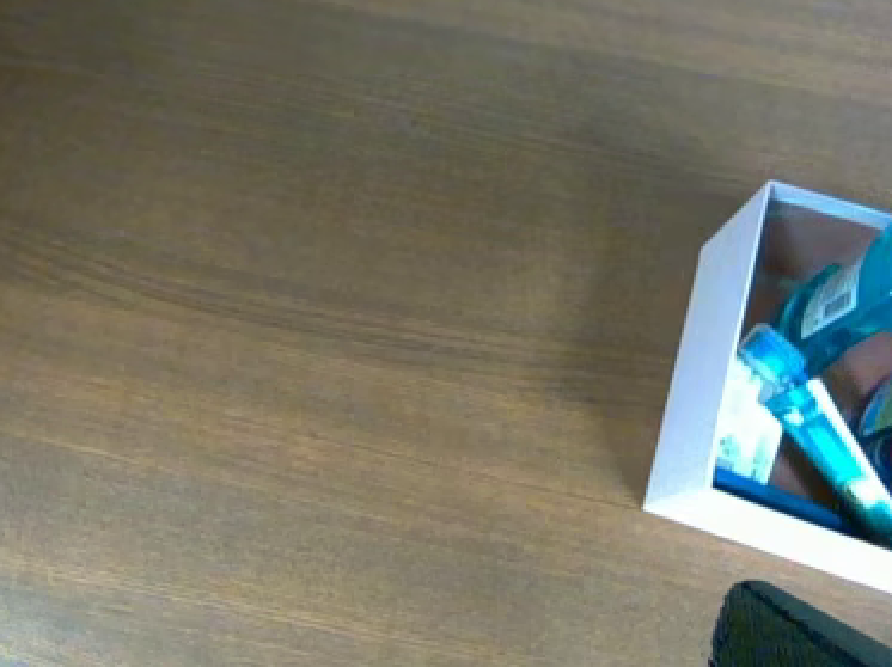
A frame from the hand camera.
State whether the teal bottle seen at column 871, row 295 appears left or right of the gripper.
Right

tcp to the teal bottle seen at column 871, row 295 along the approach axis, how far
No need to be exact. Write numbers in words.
Thirty-one centimetres

